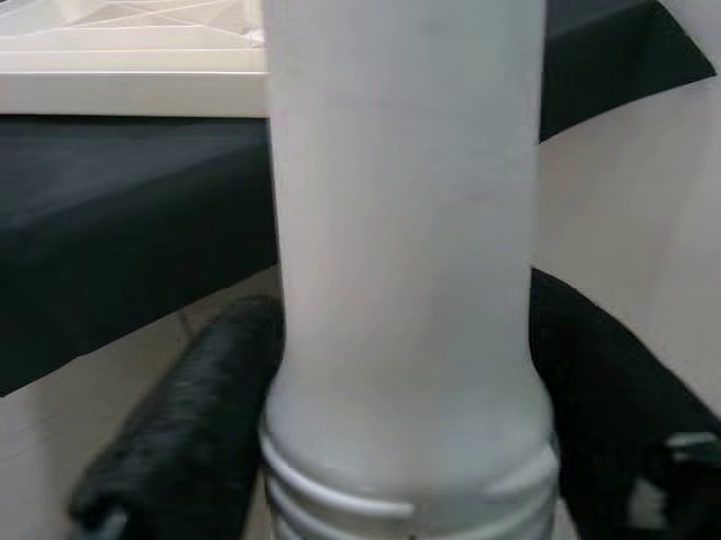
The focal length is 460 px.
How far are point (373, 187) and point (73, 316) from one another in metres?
0.348

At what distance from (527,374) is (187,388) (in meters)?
0.047

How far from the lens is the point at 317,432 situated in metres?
0.062

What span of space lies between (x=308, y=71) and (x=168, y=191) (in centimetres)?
29.8

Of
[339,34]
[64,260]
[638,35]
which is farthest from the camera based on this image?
[638,35]

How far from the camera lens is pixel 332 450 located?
0.061m

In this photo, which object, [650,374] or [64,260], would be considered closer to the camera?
[650,374]

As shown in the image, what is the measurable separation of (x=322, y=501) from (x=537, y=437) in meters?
0.030

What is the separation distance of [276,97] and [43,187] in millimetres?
327

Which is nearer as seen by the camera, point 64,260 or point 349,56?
point 349,56

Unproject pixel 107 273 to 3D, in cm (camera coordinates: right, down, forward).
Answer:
(-18.1, 0.3, 32.7)

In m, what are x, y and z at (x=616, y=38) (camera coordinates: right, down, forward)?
(0.268, -0.245, 0.489)

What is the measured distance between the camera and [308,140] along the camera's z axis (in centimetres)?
5.7

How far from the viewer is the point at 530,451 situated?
0.201 feet

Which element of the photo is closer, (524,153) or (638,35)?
(524,153)

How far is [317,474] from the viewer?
6.1 cm

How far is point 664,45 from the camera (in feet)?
1.657

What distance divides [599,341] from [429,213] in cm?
3.4

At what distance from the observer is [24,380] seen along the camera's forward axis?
1.097 feet

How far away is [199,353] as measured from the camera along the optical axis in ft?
0.229

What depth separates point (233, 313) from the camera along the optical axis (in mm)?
79

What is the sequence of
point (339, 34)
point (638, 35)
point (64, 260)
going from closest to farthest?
point (339, 34), point (64, 260), point (638, 35)

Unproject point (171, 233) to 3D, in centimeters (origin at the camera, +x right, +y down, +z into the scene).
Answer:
(-13.9, -2.6, 33.6)
